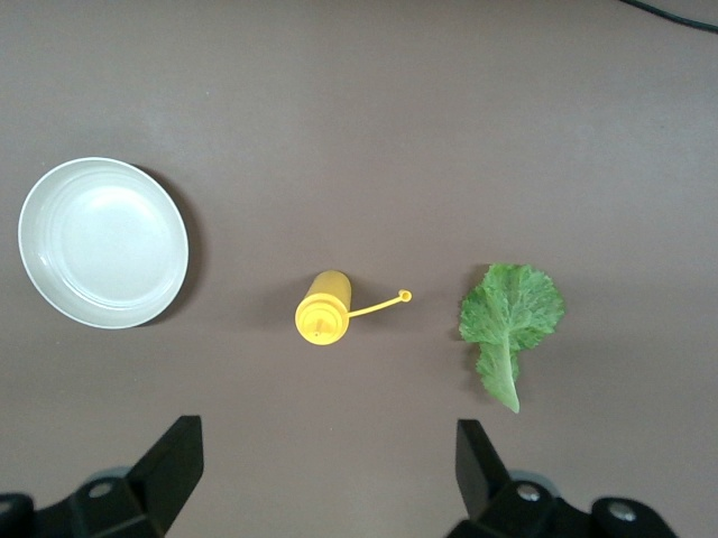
After rotating this photo by 360 degrees, is the yellow squeeze bottle at x=322, y=314 to the right or left of the green lettuce leaf? left
If every pixel's x is replaced by the image width minus x, which side of the green lettuce leaf does the yellow squeeze bottle at x=322, y=314 land on, left or right? right
